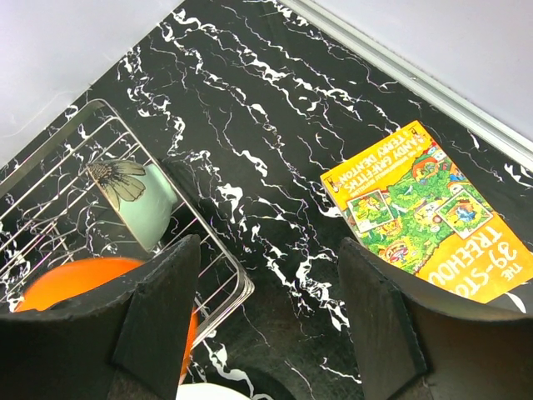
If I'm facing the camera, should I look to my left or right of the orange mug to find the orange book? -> left
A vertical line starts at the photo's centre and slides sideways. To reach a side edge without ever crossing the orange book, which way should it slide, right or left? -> left
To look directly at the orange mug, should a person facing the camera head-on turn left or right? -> right
